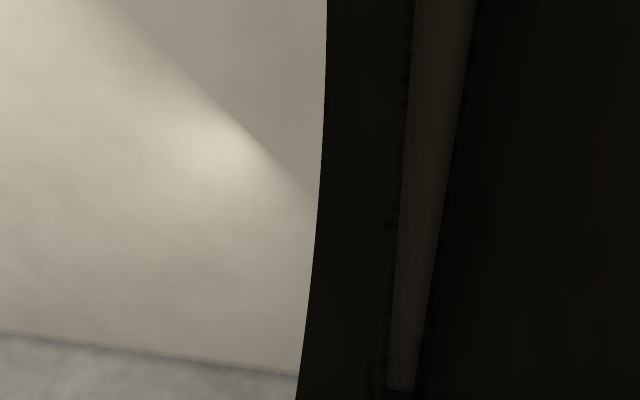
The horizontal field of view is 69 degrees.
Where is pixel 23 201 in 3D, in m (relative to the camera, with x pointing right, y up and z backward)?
(-0.699, -0.004, -1.107)

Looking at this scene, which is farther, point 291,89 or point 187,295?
point 187,295

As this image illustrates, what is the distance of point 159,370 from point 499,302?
1425 mm

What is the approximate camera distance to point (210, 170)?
3.038 feet

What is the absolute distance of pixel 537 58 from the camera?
295mm

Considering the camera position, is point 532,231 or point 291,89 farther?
point 291,89

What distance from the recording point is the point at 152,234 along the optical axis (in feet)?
3.625

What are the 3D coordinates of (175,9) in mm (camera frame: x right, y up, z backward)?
(-218, 287, -707)

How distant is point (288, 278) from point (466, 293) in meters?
0.666

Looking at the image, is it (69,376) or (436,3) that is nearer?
(436,3)

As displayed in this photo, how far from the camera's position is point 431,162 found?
816 millimetres

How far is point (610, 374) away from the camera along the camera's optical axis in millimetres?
165

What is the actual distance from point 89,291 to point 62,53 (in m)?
0.782

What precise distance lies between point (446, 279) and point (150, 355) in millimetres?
1197

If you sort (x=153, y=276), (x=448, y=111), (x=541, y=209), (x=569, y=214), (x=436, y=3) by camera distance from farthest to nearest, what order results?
(x=153, y=276), (x=448, y=111), (x=436, y=3), (x=541, y=209), (x=569, y=214)

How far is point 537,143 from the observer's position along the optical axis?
28.0 centimetres

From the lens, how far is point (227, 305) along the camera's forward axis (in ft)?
4.143

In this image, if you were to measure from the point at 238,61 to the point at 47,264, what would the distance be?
90.8 cm

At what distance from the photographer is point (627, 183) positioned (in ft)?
0.536

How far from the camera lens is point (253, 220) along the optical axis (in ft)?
3.300

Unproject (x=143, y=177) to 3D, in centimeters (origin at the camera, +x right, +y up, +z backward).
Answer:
(-36.7, 4.7, -97.5)

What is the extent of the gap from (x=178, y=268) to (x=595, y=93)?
1.114 m

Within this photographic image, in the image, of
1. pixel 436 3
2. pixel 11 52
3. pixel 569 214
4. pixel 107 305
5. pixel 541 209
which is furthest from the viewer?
pixel 107 305
